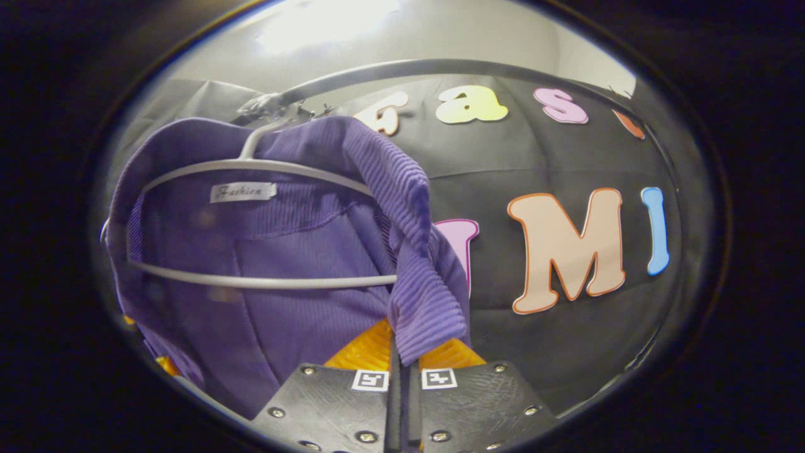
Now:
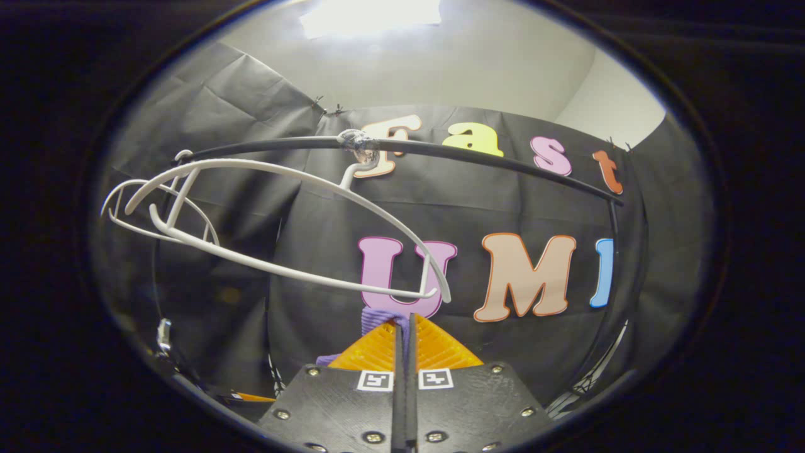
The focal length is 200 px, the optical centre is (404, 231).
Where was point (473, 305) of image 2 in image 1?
[510, 294]
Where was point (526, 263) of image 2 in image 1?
[569, 230]
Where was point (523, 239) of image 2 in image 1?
[558, 199]
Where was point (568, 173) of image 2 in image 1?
[585, 120]
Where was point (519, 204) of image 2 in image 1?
[542, 159]
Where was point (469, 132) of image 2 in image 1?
[462, 95]
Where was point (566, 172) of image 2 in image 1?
[583, 119]
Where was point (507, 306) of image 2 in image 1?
[554, 290]
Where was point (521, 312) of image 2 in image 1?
[572, 295]
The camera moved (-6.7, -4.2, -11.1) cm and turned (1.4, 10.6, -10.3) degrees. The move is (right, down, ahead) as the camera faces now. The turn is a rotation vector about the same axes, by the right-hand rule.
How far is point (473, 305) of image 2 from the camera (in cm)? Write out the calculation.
Match in image 1: (510, 294)
Lens distortion: too large to triangulate
Depth ≈ 52.1 cm
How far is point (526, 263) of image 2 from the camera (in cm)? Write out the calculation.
Match in image 1: (569, 230)
Lens distortion: too large to triangulate
Depth ≈ 50.8 cm
